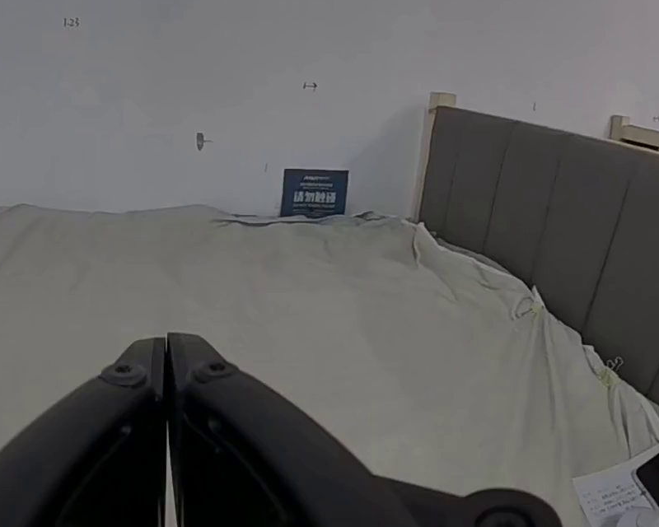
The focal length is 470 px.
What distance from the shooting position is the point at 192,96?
105.2 cm

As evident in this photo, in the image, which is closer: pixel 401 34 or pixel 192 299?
pixel 192 299

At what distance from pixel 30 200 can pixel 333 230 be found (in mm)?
780

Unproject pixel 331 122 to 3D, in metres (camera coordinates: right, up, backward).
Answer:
(0.013, 0.361, -1.190)

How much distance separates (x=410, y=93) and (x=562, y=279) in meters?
0.706

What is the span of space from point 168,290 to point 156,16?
2.242 feet

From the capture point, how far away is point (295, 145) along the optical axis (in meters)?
1.184

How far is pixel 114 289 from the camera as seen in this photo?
694 mm

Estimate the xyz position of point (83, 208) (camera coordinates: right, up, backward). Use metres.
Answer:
(-0.624, 0.123, -1.080)

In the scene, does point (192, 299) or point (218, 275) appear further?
point (218, 275)

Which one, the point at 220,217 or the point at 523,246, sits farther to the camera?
the point at 220,217

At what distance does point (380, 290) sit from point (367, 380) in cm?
24.9

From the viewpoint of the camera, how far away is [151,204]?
1.129 m

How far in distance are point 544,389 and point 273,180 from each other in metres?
0.844

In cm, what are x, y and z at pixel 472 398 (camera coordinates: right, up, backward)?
(18.3, -17.1, -57.6)

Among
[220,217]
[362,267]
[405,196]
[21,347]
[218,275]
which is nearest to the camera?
[21,347]

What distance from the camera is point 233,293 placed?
0.753 m

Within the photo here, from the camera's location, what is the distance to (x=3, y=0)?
799mm

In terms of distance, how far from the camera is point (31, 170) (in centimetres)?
99.7

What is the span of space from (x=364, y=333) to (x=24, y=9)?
1.046 m

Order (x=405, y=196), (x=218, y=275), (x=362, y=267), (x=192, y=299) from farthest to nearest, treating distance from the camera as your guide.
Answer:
(x=405, y=196), (x=362, y=267), (x=218, y=275), (x=192, y=299)

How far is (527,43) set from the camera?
129.0 centimetres

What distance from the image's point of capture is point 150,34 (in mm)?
958
